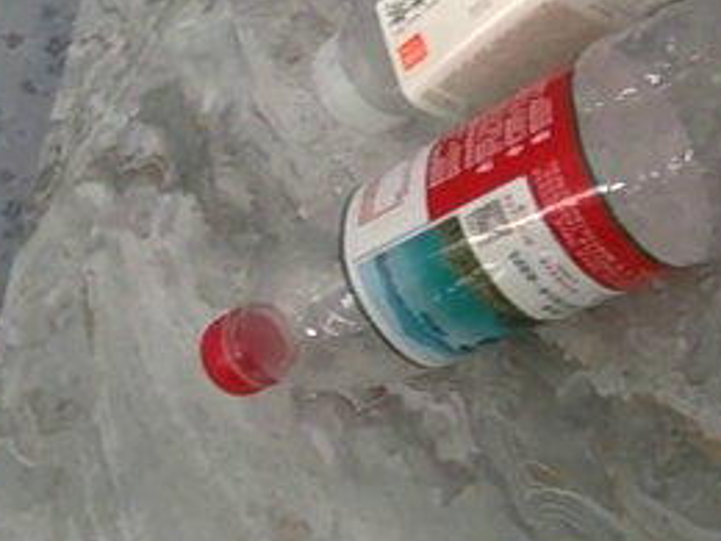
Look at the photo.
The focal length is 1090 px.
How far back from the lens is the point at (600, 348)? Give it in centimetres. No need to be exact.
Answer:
33cm.
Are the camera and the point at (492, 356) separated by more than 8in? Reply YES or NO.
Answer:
YES.
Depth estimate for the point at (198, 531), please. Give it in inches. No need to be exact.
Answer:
18in.
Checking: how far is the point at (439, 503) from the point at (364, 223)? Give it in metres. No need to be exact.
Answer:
0.10m.
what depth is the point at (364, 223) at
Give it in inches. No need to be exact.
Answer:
13in.
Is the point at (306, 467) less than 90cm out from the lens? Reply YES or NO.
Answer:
YES.
